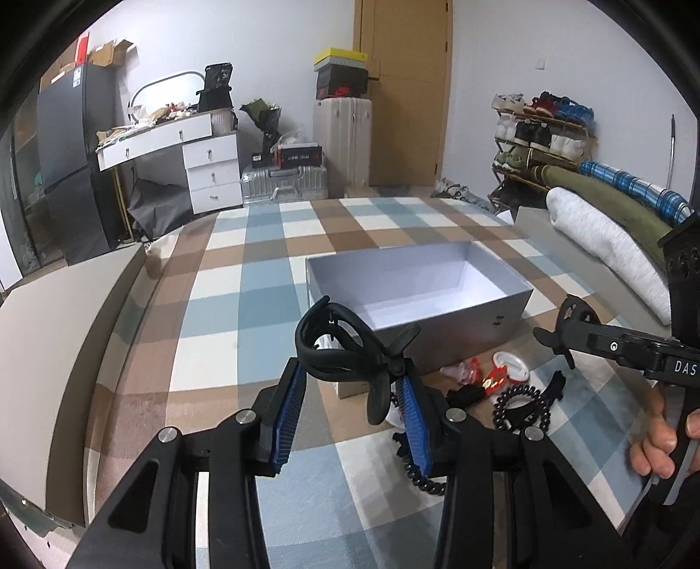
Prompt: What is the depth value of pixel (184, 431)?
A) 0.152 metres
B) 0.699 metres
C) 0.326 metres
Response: A

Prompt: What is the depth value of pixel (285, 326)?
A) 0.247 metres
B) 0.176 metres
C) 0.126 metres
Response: A

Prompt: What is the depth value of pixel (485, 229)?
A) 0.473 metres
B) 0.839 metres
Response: A

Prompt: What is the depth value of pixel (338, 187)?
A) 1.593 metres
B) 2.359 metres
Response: A

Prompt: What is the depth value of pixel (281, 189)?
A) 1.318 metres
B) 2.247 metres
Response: A

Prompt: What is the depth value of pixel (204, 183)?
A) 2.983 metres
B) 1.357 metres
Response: B

